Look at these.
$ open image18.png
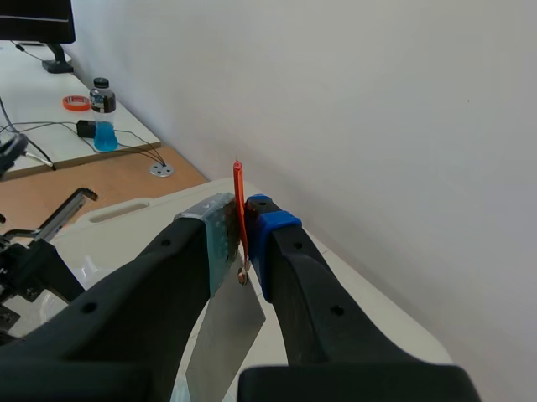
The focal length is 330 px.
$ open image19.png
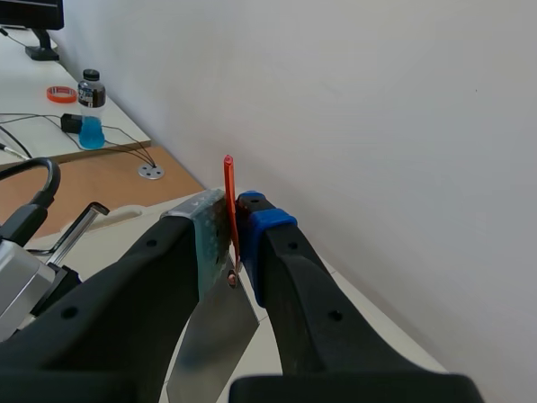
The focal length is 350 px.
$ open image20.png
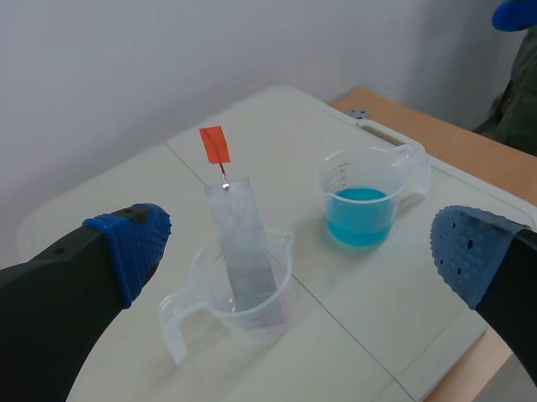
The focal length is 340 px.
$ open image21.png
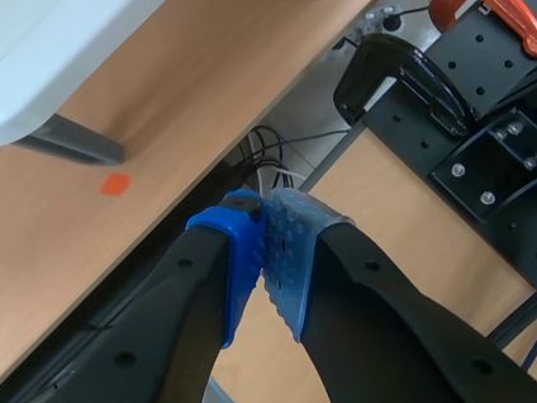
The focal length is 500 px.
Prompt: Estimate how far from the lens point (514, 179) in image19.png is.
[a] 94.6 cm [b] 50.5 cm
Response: b

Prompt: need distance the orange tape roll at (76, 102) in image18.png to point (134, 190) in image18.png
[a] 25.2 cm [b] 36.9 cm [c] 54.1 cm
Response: c

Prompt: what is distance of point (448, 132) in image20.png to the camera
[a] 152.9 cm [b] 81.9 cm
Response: b

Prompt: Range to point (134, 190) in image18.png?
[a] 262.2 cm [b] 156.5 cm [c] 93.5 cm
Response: c

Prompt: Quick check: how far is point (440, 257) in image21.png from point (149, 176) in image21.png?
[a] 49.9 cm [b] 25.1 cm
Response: b

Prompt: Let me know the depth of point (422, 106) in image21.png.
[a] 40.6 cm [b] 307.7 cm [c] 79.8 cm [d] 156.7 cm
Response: a

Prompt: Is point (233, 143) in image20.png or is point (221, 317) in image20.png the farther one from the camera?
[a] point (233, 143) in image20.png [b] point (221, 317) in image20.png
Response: a

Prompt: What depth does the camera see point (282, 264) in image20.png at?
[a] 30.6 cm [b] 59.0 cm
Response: a

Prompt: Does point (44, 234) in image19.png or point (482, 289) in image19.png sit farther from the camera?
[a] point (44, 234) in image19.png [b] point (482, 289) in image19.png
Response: a

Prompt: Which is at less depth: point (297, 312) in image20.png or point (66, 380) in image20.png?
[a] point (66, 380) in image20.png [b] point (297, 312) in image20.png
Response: a

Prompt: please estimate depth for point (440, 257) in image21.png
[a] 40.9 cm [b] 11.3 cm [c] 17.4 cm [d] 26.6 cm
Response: a

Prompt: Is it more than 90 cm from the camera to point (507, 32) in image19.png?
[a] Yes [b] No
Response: b

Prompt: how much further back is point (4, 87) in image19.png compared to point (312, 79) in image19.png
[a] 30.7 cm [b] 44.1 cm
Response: b

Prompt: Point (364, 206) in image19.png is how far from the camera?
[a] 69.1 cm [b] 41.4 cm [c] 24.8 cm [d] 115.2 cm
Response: a

